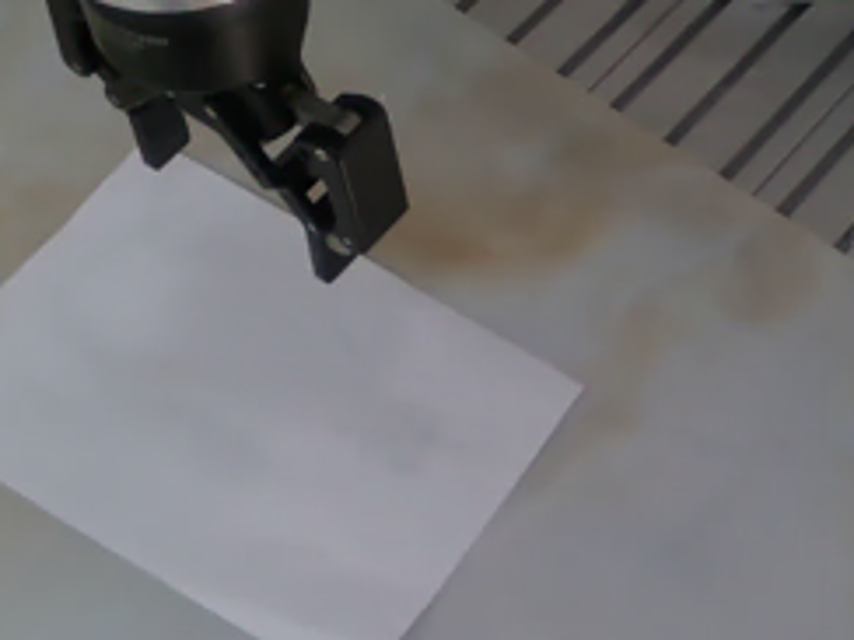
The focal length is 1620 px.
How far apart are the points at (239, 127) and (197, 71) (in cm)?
4.4
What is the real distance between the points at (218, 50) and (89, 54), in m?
0.118
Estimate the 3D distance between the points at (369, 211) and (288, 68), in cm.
6.2
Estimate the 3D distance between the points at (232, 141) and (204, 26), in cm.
6.9
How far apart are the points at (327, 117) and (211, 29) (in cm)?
5.3
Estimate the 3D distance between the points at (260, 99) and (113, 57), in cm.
5.0
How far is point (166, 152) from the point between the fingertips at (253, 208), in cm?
4.5
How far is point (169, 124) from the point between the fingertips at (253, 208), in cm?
4.8
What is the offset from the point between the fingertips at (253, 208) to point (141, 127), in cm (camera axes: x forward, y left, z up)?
-1.5, 4.1, 3.0
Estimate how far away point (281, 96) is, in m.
0.554
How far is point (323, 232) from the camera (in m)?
0.592
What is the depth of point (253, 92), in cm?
54.8
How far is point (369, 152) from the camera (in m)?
0.559
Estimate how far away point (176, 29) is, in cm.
50.8
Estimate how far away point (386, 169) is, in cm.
57.1
